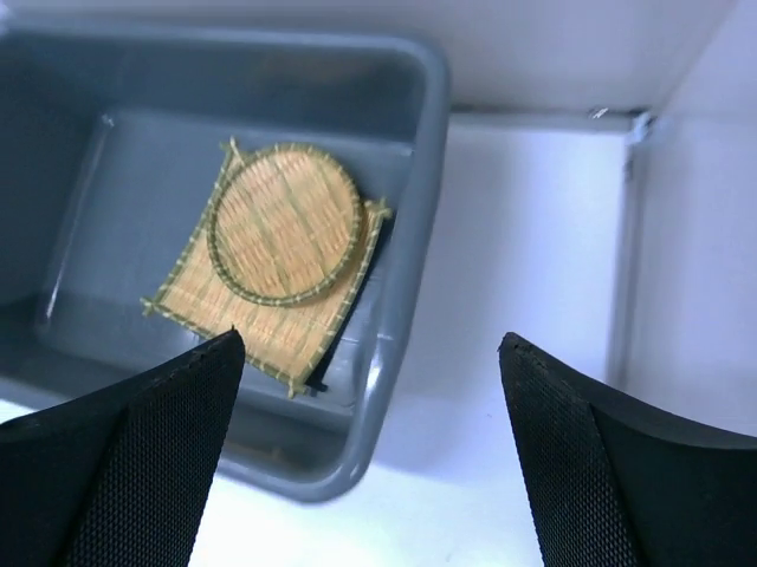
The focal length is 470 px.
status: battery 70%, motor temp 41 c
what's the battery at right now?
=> the battery is at 70%.
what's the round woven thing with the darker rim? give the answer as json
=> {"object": "shallow woven basket or tray"}
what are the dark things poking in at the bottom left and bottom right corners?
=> they look like the fingers of the gripper.
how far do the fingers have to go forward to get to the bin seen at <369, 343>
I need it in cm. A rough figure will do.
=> That'd be 11 centimeters.
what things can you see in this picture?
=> there's a grey bin holding a round woven tray and a square woven mat, on a white surface with pale walls, plus two dark gripper fingers.
